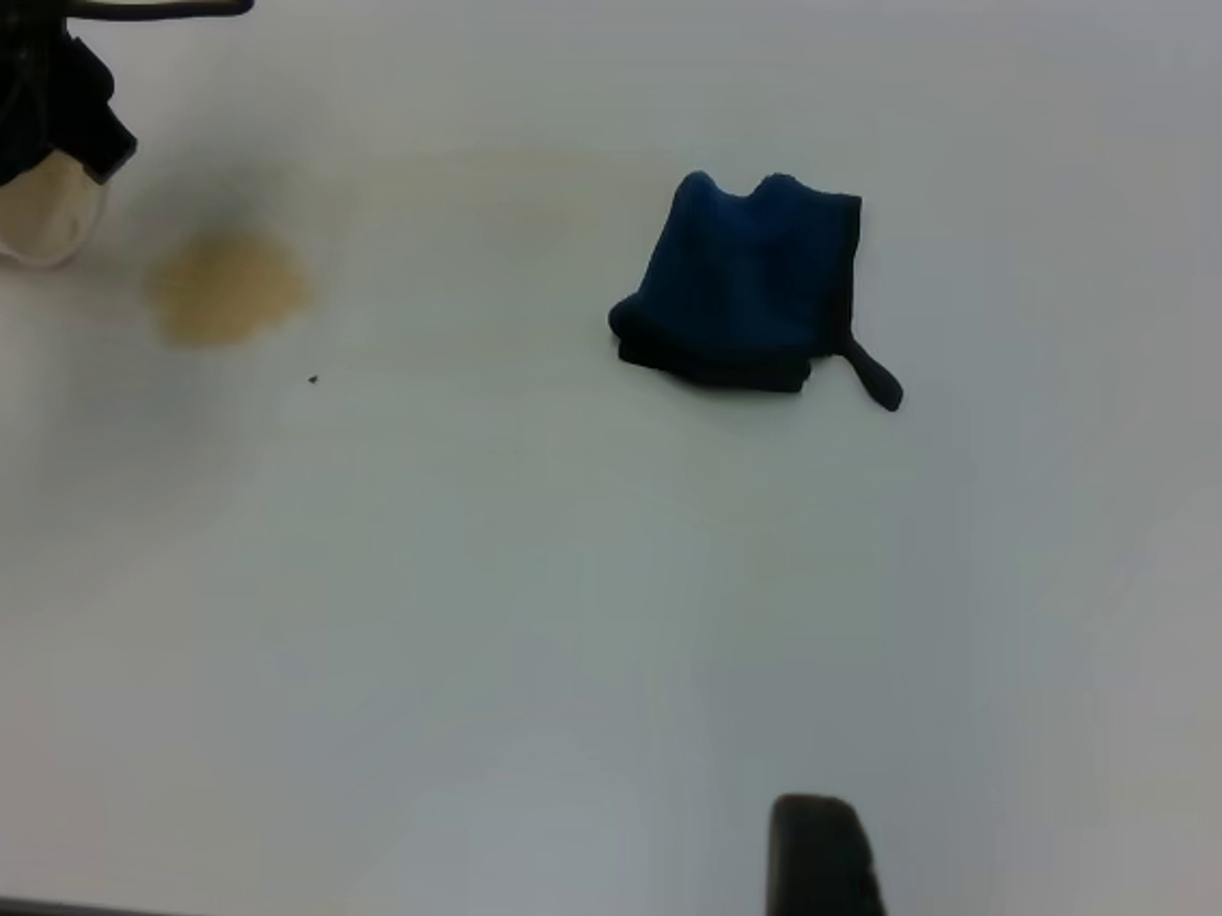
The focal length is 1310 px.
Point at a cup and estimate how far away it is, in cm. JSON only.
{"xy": [37, 220], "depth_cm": 61.9}
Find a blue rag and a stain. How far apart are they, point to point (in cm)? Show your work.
Blue rag: pixel (742, 300), depth ~ 60.2 cm
Stain: pixel (229, 285), depth ~ 62.6 cm
Difference across the image ~ 24.2 cm
Depth difference = 62.6 - 60.2 = 2.4 cm
Distance = sqrt(difference across the image**2 + depth difference**2) = sqrt(24.2**2 + 2.4**2) = 24.3 cm
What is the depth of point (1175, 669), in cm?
51.6
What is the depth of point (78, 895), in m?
0.474
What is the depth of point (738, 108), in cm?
68.7
